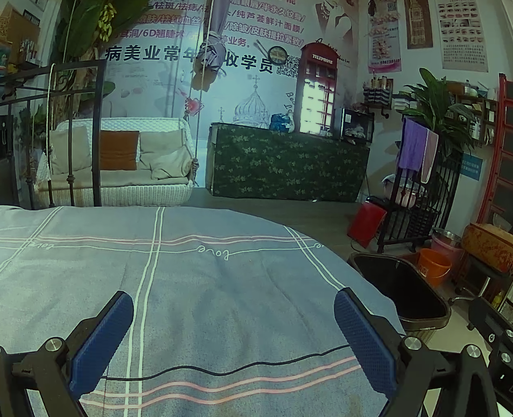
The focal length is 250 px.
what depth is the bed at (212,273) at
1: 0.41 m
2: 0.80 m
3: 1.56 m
1
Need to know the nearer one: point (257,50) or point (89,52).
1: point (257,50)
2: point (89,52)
2
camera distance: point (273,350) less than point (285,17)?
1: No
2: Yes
2
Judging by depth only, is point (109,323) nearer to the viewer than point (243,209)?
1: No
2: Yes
2
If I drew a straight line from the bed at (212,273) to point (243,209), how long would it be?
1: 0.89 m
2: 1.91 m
2
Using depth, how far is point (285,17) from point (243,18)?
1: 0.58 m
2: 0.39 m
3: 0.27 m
1
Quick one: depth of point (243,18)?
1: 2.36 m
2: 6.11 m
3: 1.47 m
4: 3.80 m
1
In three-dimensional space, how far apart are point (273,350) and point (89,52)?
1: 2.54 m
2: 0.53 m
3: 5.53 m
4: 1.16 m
1
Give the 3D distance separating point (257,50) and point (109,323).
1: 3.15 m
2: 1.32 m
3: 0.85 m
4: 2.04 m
1
